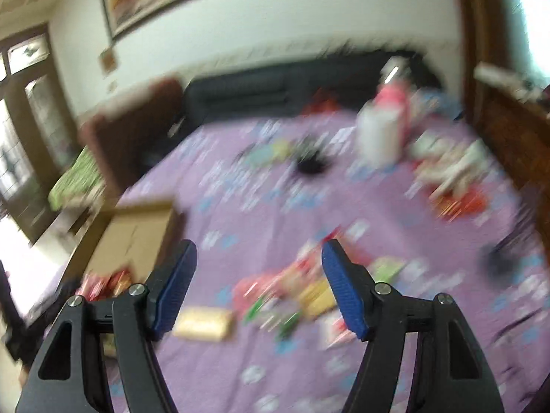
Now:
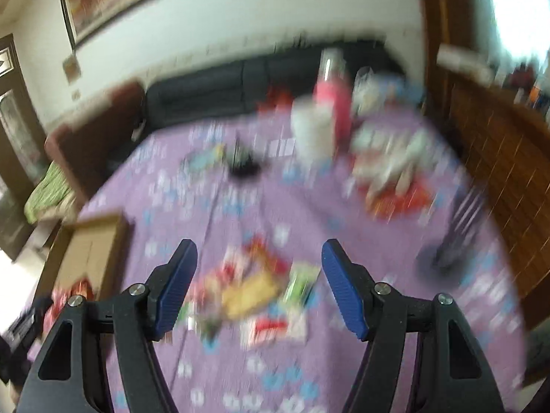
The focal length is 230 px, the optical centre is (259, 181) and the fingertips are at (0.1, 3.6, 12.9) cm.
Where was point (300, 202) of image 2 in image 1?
[371, 200]
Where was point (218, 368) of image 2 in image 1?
[294, 371]
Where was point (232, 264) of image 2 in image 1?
[308, 258]
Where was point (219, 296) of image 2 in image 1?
[294, 292]
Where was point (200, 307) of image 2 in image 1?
[272, 304]
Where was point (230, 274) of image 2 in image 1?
[306, 268]
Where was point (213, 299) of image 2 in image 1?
[287, 295]
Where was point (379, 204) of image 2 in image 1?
[443, 206]
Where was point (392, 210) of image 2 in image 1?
[456, 213]
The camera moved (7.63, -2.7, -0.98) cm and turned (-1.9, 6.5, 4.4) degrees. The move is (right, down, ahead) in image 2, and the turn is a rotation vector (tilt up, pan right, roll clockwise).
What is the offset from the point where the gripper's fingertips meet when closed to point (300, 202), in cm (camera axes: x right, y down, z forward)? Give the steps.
In image 1: (371, 200)
Lens distortion: too large to triangulate
Depth by eye ~ 36.5 cm
Right of the camera = (x - centre x) * depth / focal length = (300 - 259) * 36.5 / 230 = 6.5 cm
Down from the camera = (y - centre y) * depth / focal length = (202 - 181) * 36.5 / 230 = 3.3 cm
From the fingertips = (right, down, depth) - fingertips = (6.5, 3.3, 36.5) - (0.1, 3.6, 12.9) = (6.4, -0.3, 23.6) cm
Would the fingertips close on that exact spot? no
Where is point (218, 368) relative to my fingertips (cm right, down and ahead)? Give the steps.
In image 1: (294, 371)
Lens distortion: too large to triangulate
Depth by eye ~ 19.4 cm
Right of the camera ~ -4.6 cm
Down from the camera ~ 21.2 cm
From the fingertips = (right, down, depth) - fingertips = (-4.6, 21.2, 19.4) - (0.1, 3.6, 12.9) = (-4.7, 17.6, 6.5) cm
Would the fingertips close on that exact spot? no
